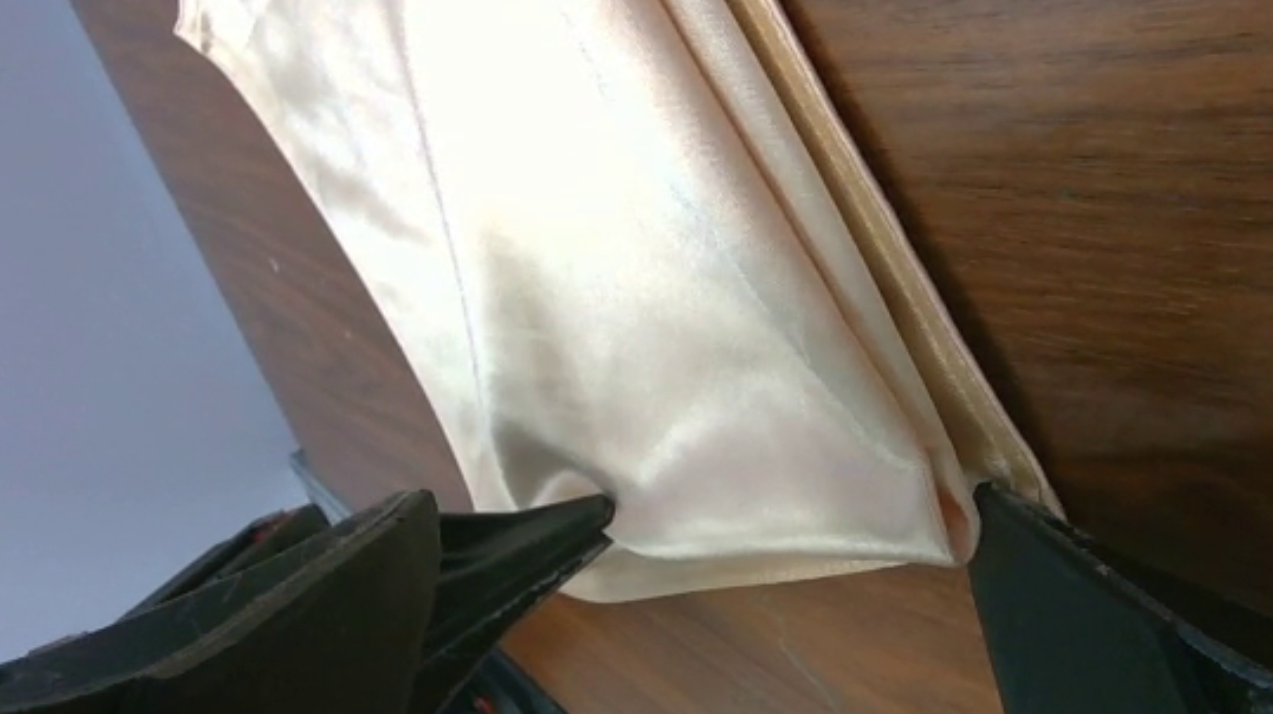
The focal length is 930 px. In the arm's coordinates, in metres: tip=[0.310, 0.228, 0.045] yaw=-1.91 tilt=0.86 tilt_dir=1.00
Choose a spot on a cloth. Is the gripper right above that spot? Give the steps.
Cloth: at (472, 17)
Spot straight below the gripper: (822, 431)
Error right in the picture ≈ -0.098 m
Error up in the picture ≈ 0.048 m
Picture right, in the arm's axes = (cos(yaw), sin(yaw)) = (cos(-1.91), sin(-1.91)) = (-0.333, -0.943)
Picture up, in the arm's axes = (-sin(yaw), cos(yaw)) = (0.943, -0.333)
Move = error right × picture right + error up × picture up = -0.098 × (-0.333, -0.943) + 0.048 × (0.943, -0.333) = (0.078, 0.076) m
Target = tip + move = (0.310, 0.228) + (0.078, 0.076) = (0.388, 0.304) m
Distance to move = √(0.078² + 0.076²) = 0.109 m
Lined up (within 0.02 m)? 0.109 ≥ 0.02, so no
